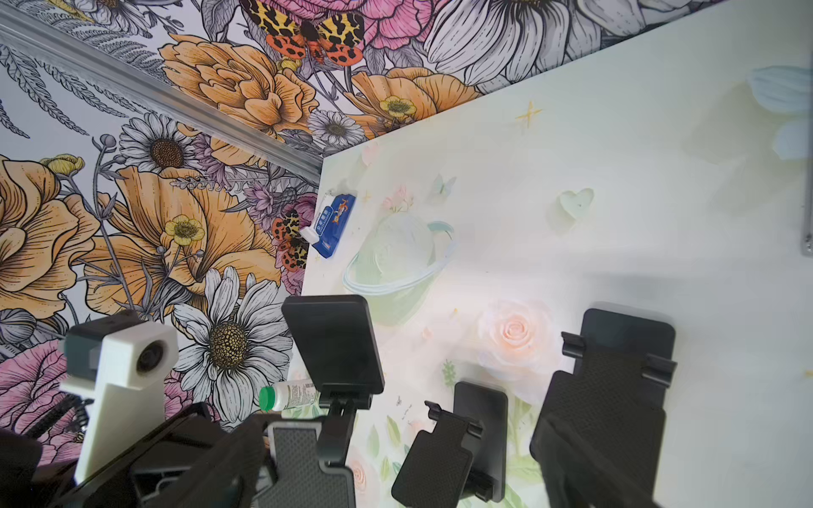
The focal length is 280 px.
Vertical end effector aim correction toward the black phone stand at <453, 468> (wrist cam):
down
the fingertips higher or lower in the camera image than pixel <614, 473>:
higher
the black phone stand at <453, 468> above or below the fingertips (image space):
below
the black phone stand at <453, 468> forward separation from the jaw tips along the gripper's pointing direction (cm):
11
